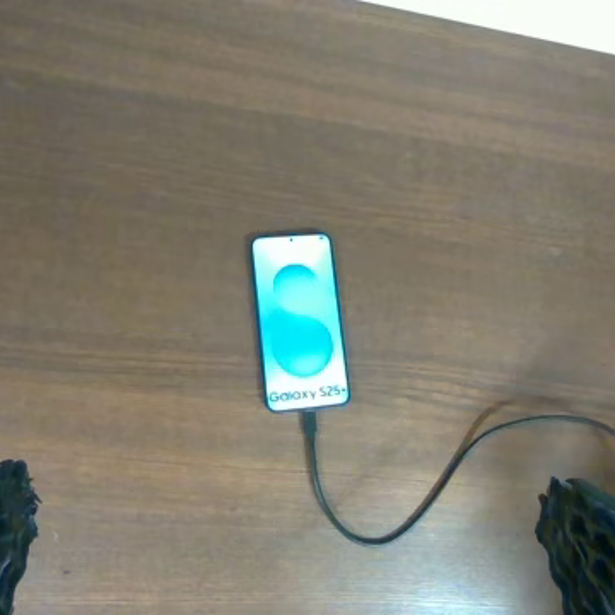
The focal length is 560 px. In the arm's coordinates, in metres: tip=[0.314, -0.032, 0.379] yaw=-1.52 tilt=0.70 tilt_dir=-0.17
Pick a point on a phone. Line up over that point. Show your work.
Phone: at (303, 349)
Spot straight below the gripper: (213, 447)
Offset right in the image ≈ 0.075 m
Offset up in the image ≈ 0.085 m
Image right, in the arm's axes = (cos(yaw), sin(yaw)) = (cos(-1.52), sin(-1.52)) = (0.051, -0.999)
Image up, in the arm's axes = (-sin(yaw), cos(yaw)) = (0.999, 0.051)
Move = offset right × image right + offset up × image up = 0.075 × (0.051, -0.999) + 0.085 × (0.999, 0.051) = (0.089, -0.071) m
New position = tip + move = (0.314, -0.032) + (0.089, -0.071) = (0.403, -0.103) m
Length of the move = √(0.089² + (-0.071)²) = 0.114 m
Lined up before moving (within 0.02 m)? 0.114 ≥ 0.02, so no
